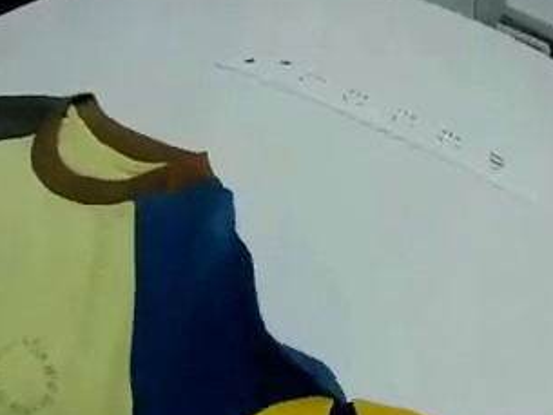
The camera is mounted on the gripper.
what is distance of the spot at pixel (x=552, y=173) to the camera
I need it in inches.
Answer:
9.5in
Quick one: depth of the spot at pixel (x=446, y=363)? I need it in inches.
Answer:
5.8in
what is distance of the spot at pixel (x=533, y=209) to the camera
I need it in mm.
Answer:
214mm
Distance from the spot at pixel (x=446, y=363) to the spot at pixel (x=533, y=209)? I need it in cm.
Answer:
13.7cm
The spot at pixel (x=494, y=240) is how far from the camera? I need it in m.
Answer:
0.196m
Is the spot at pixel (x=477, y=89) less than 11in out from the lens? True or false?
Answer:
false
